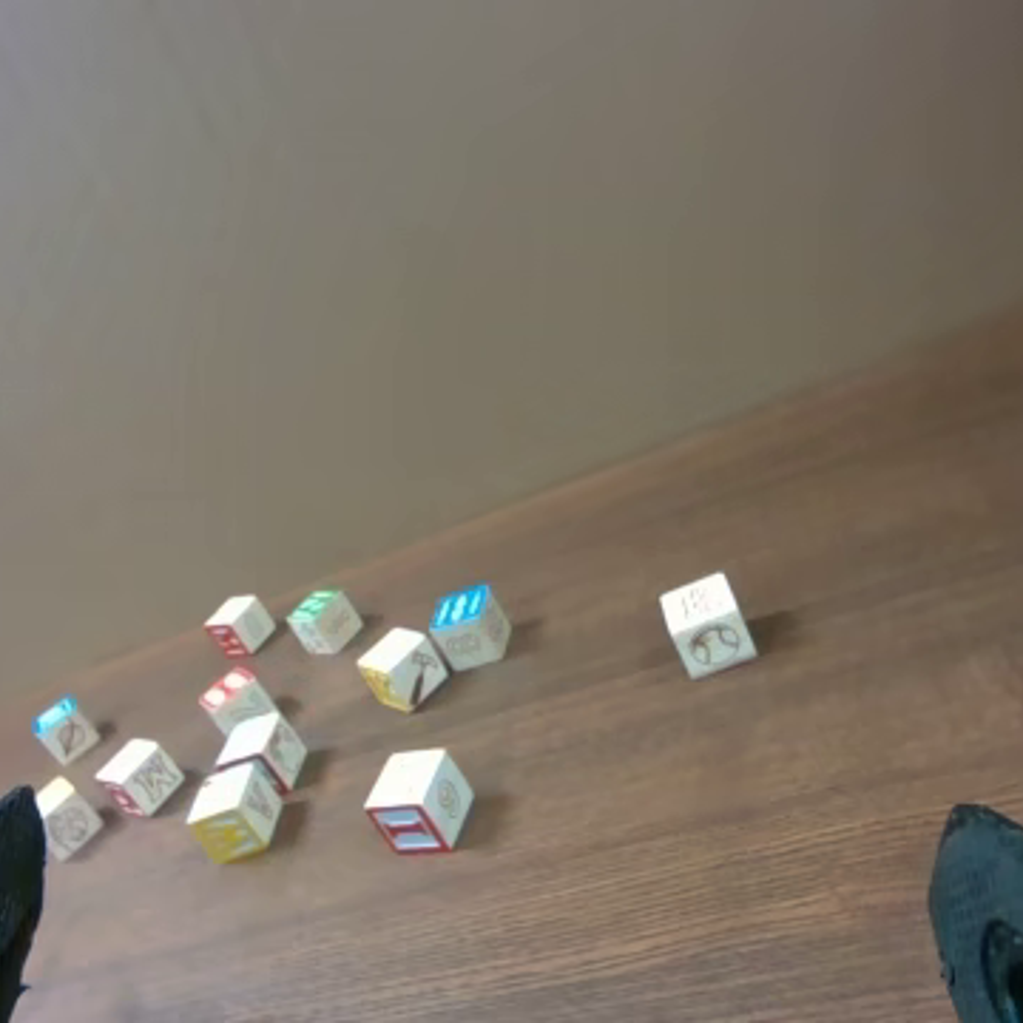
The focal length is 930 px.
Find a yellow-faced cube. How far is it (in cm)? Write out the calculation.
Position in the image: (234, 811)
Endpoints: (215, 773), (255, 852)
Apparent size = sqrt((255 - 215)**2 + (852 - 773)**2) = 89 px
Actual size ~ 4.2 cm
Depth = focal length * actual size / apparent size = 930 * 4.2 / 89 = 43.9 cm
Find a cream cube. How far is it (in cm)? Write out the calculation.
Position in the image: (419, 805)
Endpoints: (390, 757), (450, 847)
Apparent size = sqrt((450 - 390)**2 + (847 - 757)**2) = 108 px
Actual size ~ 4.4 cm
Depth = focal length * actual size / apparent size = 930 * 4.4 / 108 = 37.9 cm
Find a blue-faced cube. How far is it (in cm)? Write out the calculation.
Position in the image: (470, 626)
Endpoints: (453, 595), (488, 663)
Apparent size = sqrt((488 - 453)**2 + (663 - 595)**2) = 76 px
Actual size ~ 4.0 cm
Depth = focal length * actual size / apparent size = 930 * 4.0 / 76 = 48.9 cm
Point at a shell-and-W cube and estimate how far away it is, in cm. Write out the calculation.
Position in the image: (399, 666)
Endpoints: (375, 691), (433, 645)
Apparent size = sqrt((433 - 375)**2 + (691 - 645)**2) = 74 px
Actual size ~ 3.8 cm
Depth = focal length * actual size / apparent size = 930 * 3.8 / 74 = 47.8 cm
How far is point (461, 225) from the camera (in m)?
0.57
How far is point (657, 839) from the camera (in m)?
0.33
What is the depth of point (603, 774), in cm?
37.4
